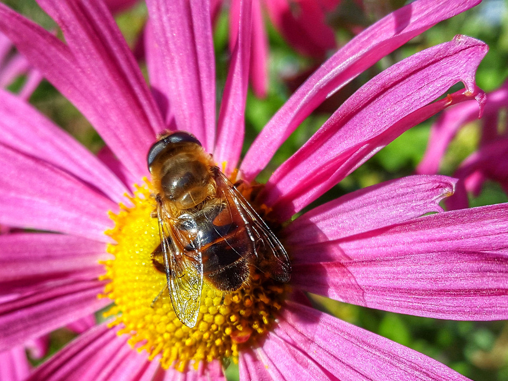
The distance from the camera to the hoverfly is 6.1 cm.
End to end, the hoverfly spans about 1.4 cm.
